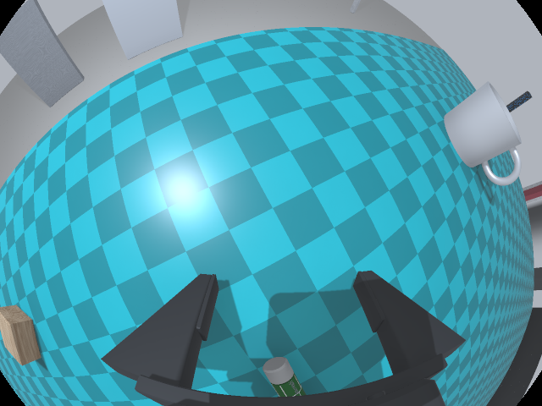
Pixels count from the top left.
Operator: Is it more than 0.27 m from the camera to the mug at (474, 136)? True or false?
Robot: False.
Operator: Between pixel (451, 250) and pixel (232, 3), how much farther out is the latter? Round it. Tell me briefly.
Robot: 1.03 m more distance.
Operator: Which is closer to the camera if you compare pixel (295, 182) and pixel (148, 25)? Answer in a sentence.
Robot: Pixel (295, 182) is in front.
Operator: Estimate depth: pixel (228, 167). Round it. Answer in a sentence.
Robot: The depth is 0.11 m.
Operator: If you measured straight from pixel (148, 25) to pixel (179, 101) with a ruler, what would you get? Round it. Tell me briefly.
Robot: Looks like 1.42 m.
Operator: How far does the camera sit from pixel (179, 101)? Round it. Tell me briefly.
Robot: Around 0.12 m.
Operator: What is the distance between the camera and pixel (387, 214)? Round it. Tell me briefly.
Robot: Estimated at 0.12 m.
Operator: Pixel (228, 167) from the mug at (474, 136), distance? Round it. Tell me briefly.
Robot: Estimated: 0.25 m.
